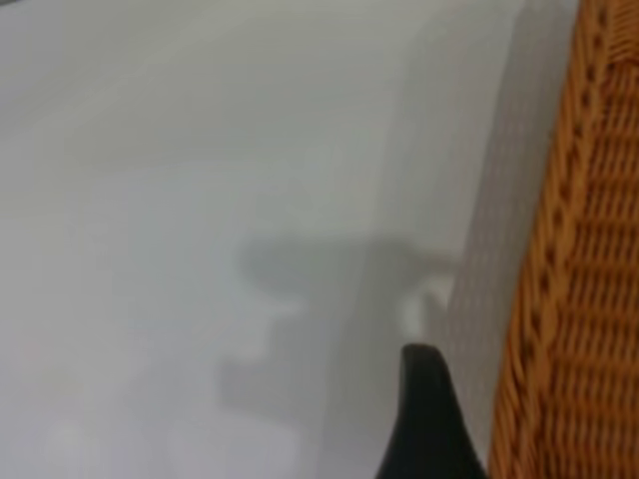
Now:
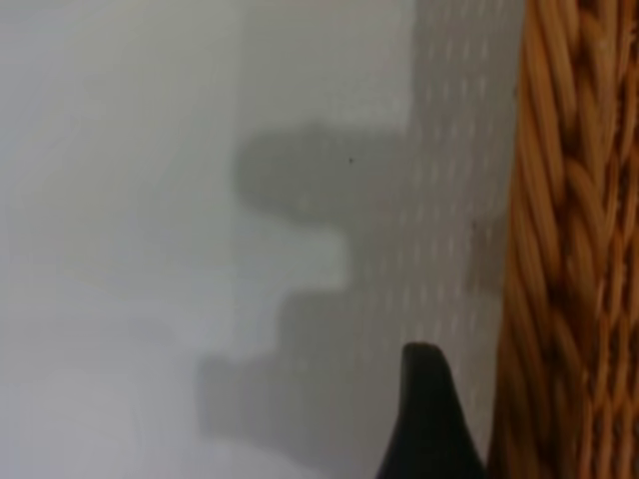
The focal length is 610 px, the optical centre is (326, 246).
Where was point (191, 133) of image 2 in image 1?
[361, 133]
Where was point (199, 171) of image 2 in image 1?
[361, 155]
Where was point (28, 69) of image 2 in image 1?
[277, 83]
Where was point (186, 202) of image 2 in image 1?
[350, 171]
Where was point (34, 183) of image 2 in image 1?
[266, 145]
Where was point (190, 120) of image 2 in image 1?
[362, 126]
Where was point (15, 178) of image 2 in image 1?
[256, 141]
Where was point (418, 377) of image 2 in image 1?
on the gripper
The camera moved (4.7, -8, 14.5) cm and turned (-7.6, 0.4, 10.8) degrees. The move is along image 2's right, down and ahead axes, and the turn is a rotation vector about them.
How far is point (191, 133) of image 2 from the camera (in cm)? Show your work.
In image 1: (361, 133)
Lens distortion: small
Without the rotation = (361, 133) rotated by (7.6, -0.4, -10.8) degrees = (328, 43)
Shift in x = 328 - 191 = 137 px
Pixels from centre = 328 - 326 = 2 px
Depth = (focal length * move right - pixels from centre * move ahead) / shift = (610 * 4.7 - 2 * 14.5) / 137 = (2867 - 29) / 137 = 2838 / 137 = 20.7 cm
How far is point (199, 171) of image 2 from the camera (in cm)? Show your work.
In image 1: (361, 155)
Lens distortion: small
Without the rotation = (361, 155) rotated by (7.6, -0.4, -10.8) degrees = (332, 66)
Shift in x = 332 - 199 = 133 px
Pixels from centre = 332 - 326 = 6 px
Depth = (focal length * move right - pixels from centre * move ahead) / shift = (610 * 4.7 - 6 * 14.5) / 133 = (2867 - 87) / 133 = 2780 / 133 = 20.9 cm
